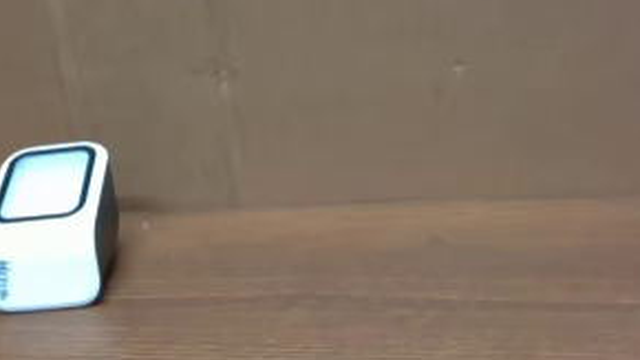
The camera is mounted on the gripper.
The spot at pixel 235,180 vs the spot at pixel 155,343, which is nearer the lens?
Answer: The spot at pixel 155,343.
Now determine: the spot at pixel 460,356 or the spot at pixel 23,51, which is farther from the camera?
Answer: The spot at pixel 23,51.
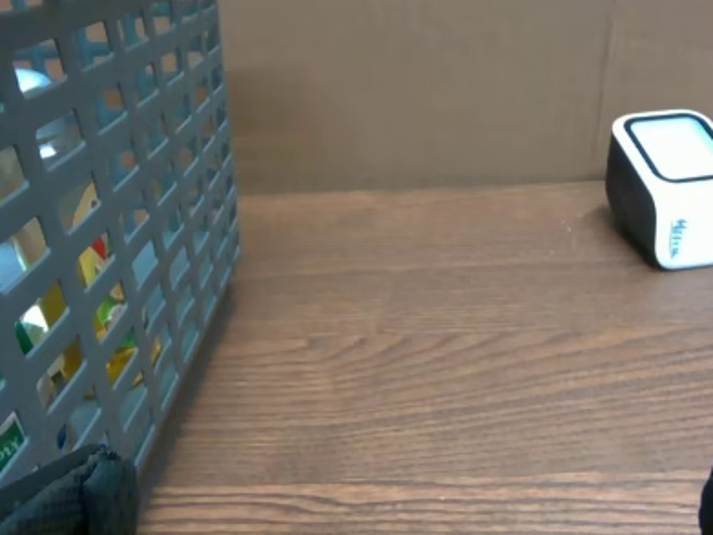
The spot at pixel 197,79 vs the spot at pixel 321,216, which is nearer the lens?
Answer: The spot at pixel 197,79.
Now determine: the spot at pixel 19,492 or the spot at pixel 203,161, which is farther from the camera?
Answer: The spot at pixel 203,161.
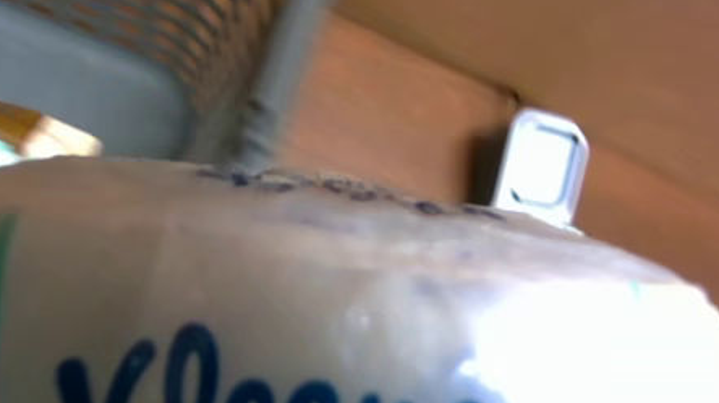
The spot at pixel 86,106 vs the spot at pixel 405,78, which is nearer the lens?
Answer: The spot at pixel 86,106.
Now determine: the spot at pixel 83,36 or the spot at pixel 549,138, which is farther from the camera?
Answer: The spot at pixel 549,138.
